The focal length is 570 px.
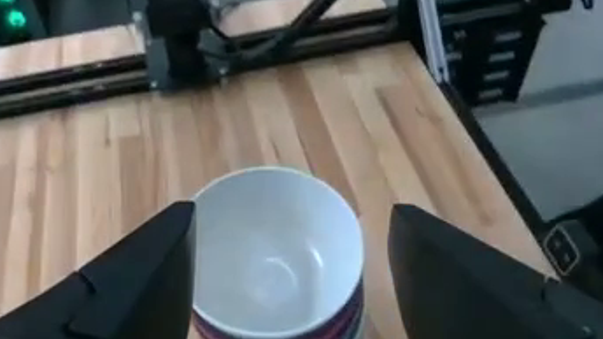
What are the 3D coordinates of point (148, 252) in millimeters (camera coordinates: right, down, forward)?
(-22, 12, 82)

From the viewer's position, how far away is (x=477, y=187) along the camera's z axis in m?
0.752

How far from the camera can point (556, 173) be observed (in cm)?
190.4

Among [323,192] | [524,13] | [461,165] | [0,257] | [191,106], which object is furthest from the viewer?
[524,13]

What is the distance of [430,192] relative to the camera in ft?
2.457

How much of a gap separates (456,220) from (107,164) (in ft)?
1.546

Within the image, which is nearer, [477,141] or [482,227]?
[482,227]

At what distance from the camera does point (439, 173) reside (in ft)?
2.519

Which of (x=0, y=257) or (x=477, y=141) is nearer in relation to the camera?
(x=0, y=257)

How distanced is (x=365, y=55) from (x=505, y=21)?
0.805 feet

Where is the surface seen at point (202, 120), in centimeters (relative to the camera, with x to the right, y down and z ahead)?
(-14.9, -7.3, 83.7)

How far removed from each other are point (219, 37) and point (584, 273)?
594mm

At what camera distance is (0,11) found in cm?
215.2

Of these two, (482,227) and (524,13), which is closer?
(482,227)

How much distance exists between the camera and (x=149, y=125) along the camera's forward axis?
83.0 centimetres

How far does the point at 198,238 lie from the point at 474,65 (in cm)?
70.1

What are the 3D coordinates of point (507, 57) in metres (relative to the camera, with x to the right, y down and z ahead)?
(0.360, -0.199, 1.021)

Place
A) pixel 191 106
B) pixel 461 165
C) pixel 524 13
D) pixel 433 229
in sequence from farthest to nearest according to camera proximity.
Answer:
pixel 524 13 → pixel 191 106 → pixel 461 165 → pixel 433 229

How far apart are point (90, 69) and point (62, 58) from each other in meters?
0.070

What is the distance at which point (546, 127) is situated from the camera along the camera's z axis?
203.3 centimetres

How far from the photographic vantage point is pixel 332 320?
432 mm

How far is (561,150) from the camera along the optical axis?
6.448 feet

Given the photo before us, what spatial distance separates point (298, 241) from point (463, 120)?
41.9cm
